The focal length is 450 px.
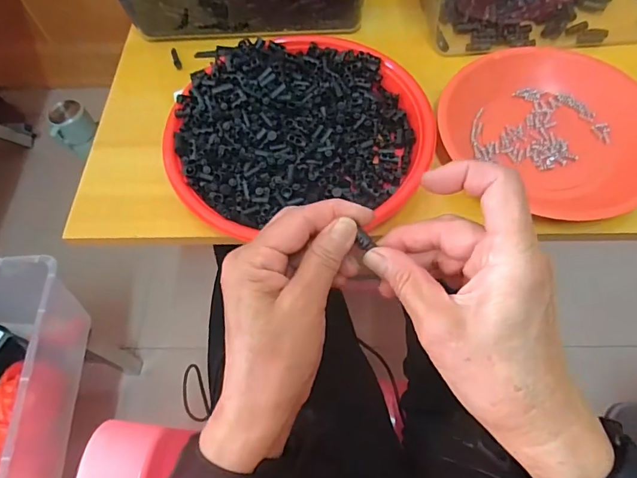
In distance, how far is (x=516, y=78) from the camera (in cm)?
44.9

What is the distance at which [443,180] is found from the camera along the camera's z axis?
0.23 meters

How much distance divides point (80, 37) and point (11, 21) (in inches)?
6.73

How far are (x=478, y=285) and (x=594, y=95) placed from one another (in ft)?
1.09

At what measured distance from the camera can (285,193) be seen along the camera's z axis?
389 millimetres

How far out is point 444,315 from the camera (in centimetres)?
21.5

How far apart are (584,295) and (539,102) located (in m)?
0.66

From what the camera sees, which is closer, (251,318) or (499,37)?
(251,318)

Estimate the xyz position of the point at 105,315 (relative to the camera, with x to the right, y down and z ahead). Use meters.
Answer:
(-0.408, 0.146, 0.876)

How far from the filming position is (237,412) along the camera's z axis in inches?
8.82

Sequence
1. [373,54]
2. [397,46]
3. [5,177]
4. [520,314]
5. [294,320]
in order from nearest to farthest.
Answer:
[520,314], [294,320], [373,54], [397,46], [5,177]

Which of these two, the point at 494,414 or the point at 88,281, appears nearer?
the point at 494,414

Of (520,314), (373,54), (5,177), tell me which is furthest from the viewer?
(5,177)

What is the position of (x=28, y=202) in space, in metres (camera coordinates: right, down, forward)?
(-0.678, -0.085, 1.072)

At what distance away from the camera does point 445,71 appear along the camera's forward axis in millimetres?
471

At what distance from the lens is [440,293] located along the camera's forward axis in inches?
8.98

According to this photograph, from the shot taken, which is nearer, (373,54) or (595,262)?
(373,54)

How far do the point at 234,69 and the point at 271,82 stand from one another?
0.124ft

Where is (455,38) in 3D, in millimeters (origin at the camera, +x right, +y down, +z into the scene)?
(149, -217, 491)

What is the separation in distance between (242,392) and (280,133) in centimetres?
25.5

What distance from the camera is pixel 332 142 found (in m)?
0.41

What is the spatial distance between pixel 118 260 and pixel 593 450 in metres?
0.85

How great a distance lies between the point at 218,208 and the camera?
380 millimetres
